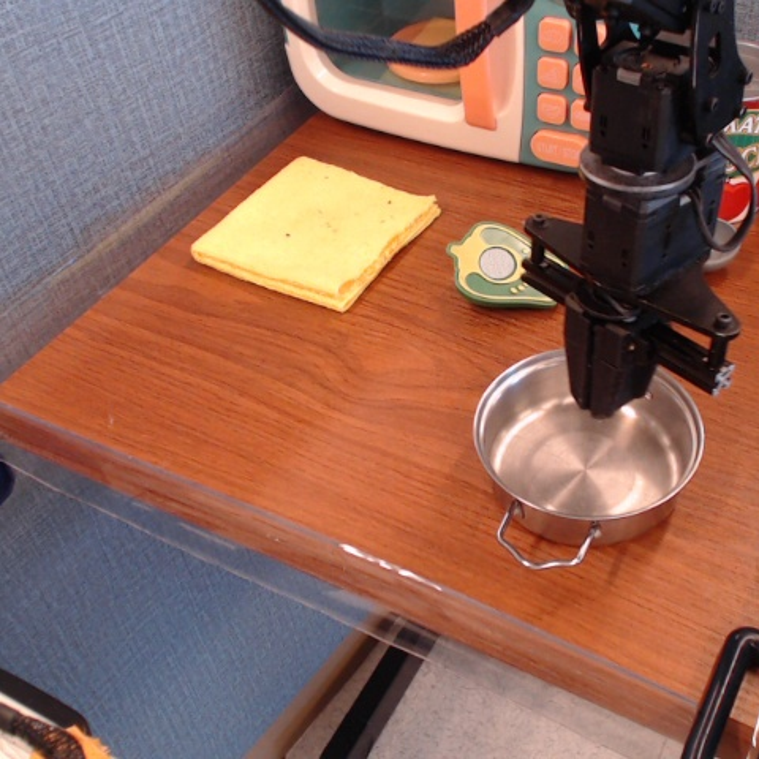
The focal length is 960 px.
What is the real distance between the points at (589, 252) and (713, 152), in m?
0.057
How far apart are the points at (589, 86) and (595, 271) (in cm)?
6.8
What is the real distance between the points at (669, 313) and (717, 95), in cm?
7.6
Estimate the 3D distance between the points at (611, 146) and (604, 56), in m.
0.029
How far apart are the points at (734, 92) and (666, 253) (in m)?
0.060
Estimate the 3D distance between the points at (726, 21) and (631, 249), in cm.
8.1
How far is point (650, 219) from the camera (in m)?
0.331
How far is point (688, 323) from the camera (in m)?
0.338
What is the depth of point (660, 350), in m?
0.360
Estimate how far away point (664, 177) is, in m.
0.321
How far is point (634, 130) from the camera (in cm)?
31.5
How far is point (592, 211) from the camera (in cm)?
34.6
